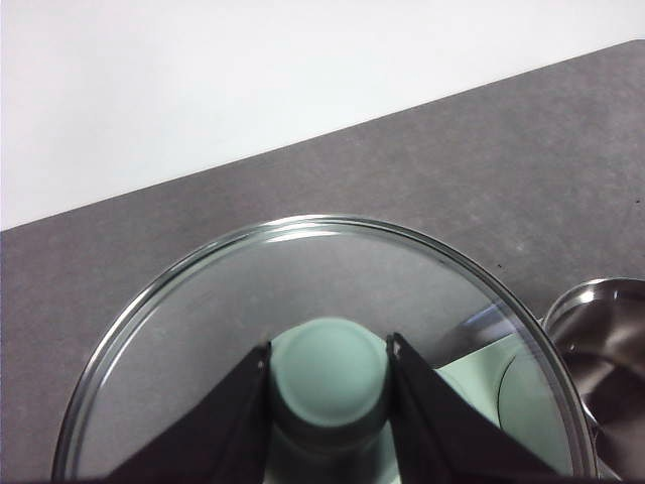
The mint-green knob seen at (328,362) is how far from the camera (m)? 0.109 m
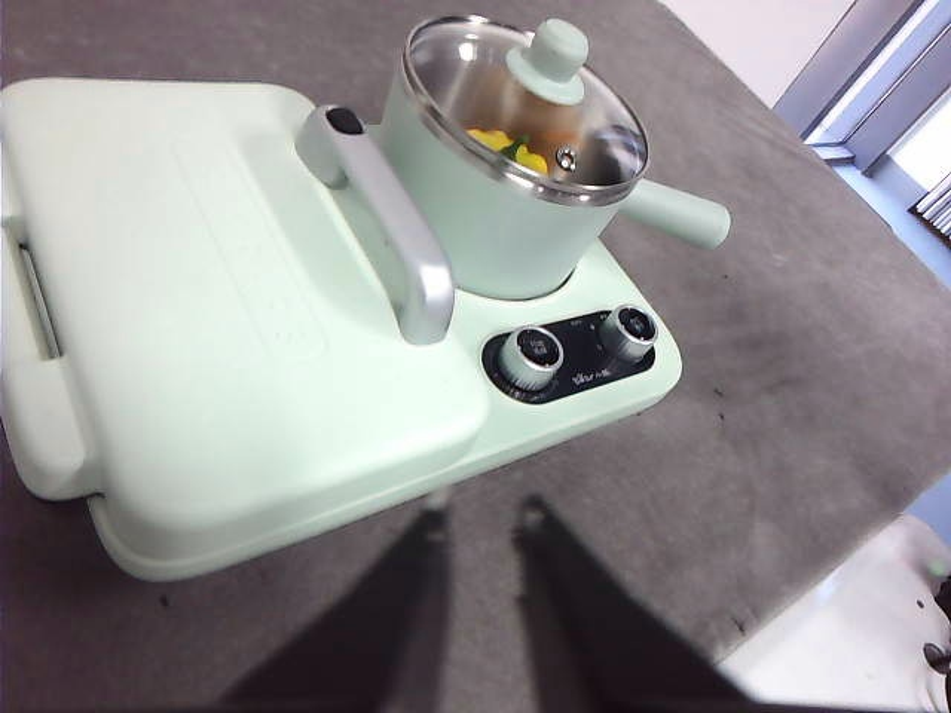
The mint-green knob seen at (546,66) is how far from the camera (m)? 0.366 m
